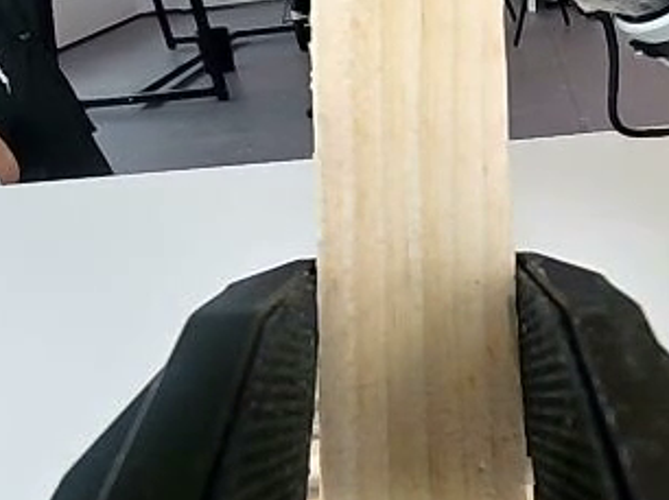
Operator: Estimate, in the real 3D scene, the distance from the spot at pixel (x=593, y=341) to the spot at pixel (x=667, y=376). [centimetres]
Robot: Approximately 0.8 cm.
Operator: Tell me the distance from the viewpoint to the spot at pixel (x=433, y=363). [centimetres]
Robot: Somewhere near 9.1 cm.
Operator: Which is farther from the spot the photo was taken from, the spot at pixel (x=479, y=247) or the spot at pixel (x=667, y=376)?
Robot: The spot at pixel (x=479, y=247).
